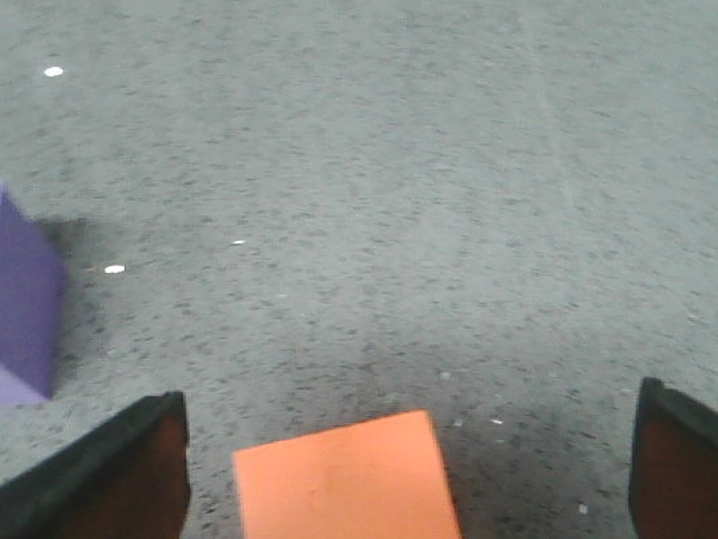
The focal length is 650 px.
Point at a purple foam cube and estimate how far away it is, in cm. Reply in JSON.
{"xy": [15, 313], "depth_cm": 22.4}
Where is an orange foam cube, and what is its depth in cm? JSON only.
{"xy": [352, 523], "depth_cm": 18.5}
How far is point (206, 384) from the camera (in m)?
0.258
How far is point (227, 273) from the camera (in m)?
0.280
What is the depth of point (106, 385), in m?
0.253
